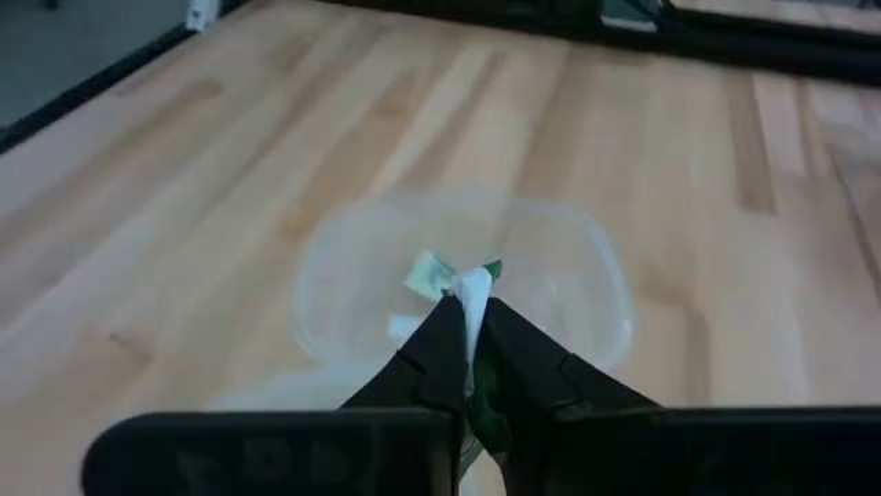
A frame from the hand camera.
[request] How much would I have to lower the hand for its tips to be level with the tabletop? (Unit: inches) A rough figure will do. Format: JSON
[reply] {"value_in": 4}
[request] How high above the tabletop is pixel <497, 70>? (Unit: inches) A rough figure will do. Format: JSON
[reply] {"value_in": 0}
